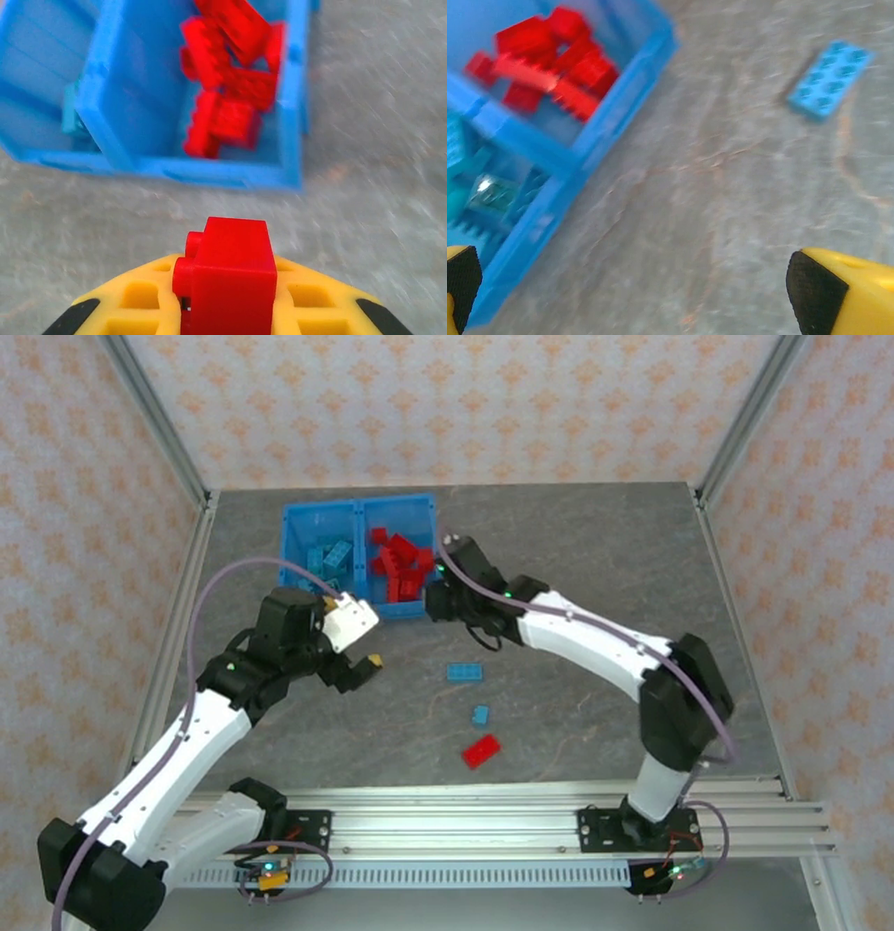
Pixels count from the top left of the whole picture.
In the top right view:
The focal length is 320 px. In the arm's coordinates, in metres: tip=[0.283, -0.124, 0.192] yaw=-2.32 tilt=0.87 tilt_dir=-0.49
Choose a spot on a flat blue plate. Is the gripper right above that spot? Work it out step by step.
Flat blue plate: pixel (829, 79)
Spot straight below the gripper: (703, 266)
Offset right in the picture: about 0.114 m
Offset up in the picture: about 0.137 m
Picture right, in the arm's axes = (cos(yaw), sin(yaw)) = (cos(-2.32), sin(-2.32)) = (-0.681, -0.732)
Picture up, in the arm's axes = (-sin(yaw), cos(yaw)) = (0.732, -0.681)
Move = offset right * picture right + offset up * picture up = 0.114 * (-0.681, -0.732) + 0.137 * (0.732, -0.681) = (0.023, -0.177) m
Goal = tip + move = (0.283, -0.124) + (0.023, -0.177) = (0.306, -0.301) m
Distance to move = sqrt(0.023^2 + (-0.177)^2) = 0.178 m
Lined up (within 0.02 m)? 0.178 >= 0.02, so no
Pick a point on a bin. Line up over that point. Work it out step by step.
Bin: pixel (578, 158)
Spot straight below the gripper: (703, 266)
Offset right in the picture: about -0.087 m
Offset up in the picture: about 0.083 m
Picture right, in the arm's axes = (cos(yaw), sin(yaw)) = (cos(-2.32), sin(-2.32)) = (-0.681, -0.732)
Picture up, in the arm's axes = (-sin(yaw), cos(yaw)) = (0.732, -0.681)
Move = offset right * picture right + offset up * picture up = -0.087 * (-0.681, -0.732) + 0.083 * (0.732, -0.681) = (0.120, 0.007) m
Goal = tip + move = (0.283, -0.124) + (0.120, 0.007) = (0.403, -0.117) m
Distance to move = sqrt(0.120^2 + 0.007^2) = 0.120 m
Lined up to begin with (within 0.02 m)? 0.120 >= 0.02, so no
